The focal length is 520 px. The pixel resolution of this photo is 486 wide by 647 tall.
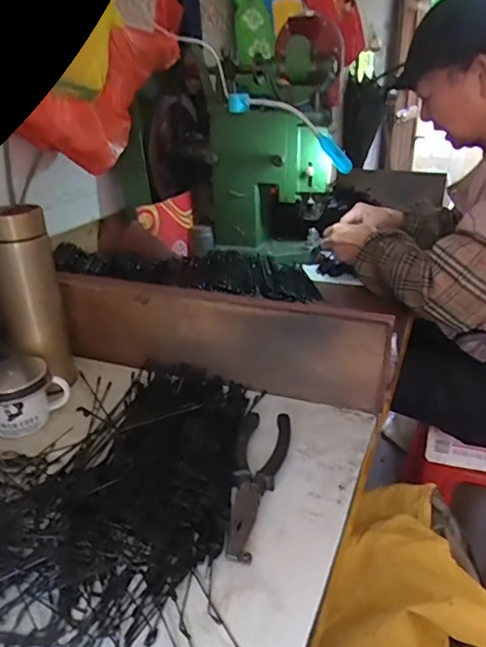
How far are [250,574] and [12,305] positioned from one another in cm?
39.8

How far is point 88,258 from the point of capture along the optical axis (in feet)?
2.918

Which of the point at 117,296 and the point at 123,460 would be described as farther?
the point at 117,296

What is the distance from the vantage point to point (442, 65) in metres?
0.819

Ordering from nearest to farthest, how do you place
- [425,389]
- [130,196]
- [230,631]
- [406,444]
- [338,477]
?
[230,631] → [338,477] → [425,389] → [130,196] → [406,444]

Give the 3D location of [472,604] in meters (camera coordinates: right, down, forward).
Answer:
(0.287, 0.351, 0.644)

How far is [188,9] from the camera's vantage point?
1.098m

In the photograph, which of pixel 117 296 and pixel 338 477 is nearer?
pixel 338 477

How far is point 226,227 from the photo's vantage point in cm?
109.6

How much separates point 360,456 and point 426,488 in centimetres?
43.2

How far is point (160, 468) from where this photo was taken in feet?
1.588

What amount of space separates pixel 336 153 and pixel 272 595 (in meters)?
0.717

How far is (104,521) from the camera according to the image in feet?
1.460

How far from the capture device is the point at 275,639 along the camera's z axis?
13.90 inches

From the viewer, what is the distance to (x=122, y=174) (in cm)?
98.0

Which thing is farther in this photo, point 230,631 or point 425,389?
point 425,389

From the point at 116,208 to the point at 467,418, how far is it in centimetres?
74.7

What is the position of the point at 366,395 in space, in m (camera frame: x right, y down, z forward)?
(0.138, 0.081, 0.584)

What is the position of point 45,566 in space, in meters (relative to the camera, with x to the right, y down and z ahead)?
(-0.154, 0.189, 0.405)

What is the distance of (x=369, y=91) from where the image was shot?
2.329 meters

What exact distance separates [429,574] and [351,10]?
5.809 feet

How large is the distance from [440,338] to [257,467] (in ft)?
1.757

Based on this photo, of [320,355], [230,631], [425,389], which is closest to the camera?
[230,631]
